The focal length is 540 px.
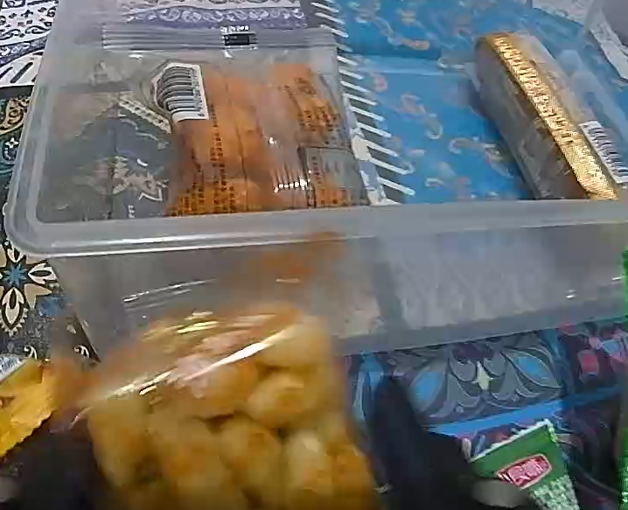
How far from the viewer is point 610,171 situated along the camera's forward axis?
175 mm

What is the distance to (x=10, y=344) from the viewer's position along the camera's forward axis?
5.56 inches

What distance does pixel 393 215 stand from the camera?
0.101 meters

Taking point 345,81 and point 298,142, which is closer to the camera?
point 298,142

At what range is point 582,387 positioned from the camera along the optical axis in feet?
0.534

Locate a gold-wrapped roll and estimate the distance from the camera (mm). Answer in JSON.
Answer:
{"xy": [546, 115], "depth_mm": 193}

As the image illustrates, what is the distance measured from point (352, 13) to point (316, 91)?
11.7 centimetres

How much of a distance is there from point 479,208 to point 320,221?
0.110 ft

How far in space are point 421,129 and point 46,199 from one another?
16.7cm

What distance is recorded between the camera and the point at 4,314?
0.480 ft

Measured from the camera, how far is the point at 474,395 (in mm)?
154

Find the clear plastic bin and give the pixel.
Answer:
[423,290]

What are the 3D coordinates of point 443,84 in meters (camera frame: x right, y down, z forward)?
(0.063, -0.081, 0.244)

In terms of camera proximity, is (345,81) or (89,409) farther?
(345,81)

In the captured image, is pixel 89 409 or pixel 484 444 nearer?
pixel 89 409

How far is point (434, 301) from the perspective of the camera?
13.2cm

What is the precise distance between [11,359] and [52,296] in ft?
0.161

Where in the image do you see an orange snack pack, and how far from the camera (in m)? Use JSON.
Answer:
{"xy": [248, 142], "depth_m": 0.147}

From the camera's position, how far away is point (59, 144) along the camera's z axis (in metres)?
0.102

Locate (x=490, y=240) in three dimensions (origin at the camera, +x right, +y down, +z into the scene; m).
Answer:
(0.037, -0.003, 0.109)
